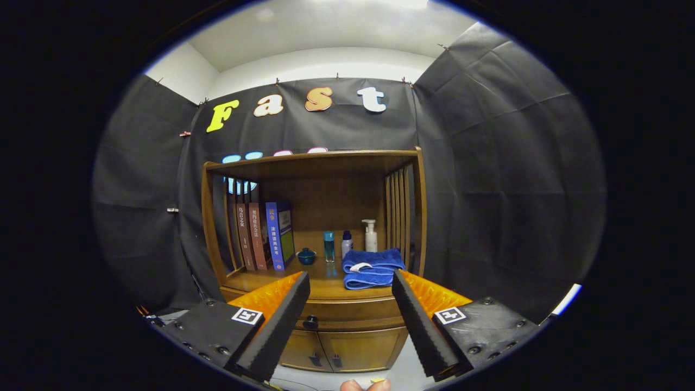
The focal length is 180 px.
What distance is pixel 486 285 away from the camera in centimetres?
58.8

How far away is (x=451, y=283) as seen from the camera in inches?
32.90

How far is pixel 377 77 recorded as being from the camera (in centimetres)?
103.0

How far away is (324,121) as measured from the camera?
1.001 metres

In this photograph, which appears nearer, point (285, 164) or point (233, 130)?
point (285, 164)

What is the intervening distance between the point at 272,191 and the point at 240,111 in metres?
0.913

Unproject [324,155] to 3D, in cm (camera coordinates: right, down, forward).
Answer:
(-5.9, -11.9, 36.8)

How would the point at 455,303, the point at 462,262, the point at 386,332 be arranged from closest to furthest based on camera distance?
the point at 455,303 → the point at 386,332 → the point at 462,262

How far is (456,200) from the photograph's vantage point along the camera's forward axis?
0.855 metres

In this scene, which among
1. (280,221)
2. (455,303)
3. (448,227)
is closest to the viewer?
(455,303)

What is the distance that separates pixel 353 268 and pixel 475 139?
33.93 inches

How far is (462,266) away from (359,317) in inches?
28.75

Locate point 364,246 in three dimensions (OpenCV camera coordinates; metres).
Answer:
(0.051, 0.204, 0.708)

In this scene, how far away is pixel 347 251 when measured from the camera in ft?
2.001

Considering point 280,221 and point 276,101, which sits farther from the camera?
point 276,101

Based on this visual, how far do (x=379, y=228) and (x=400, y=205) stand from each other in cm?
22.6

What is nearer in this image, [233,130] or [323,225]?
[323,225]

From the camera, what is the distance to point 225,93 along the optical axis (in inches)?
36.78

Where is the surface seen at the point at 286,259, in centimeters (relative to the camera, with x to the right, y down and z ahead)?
(-23.1, 23.2, 57.8)

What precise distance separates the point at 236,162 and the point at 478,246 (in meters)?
1.037

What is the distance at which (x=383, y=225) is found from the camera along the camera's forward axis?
0.709 m

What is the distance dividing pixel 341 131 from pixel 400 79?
0.763m

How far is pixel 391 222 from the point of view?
0.618 meters
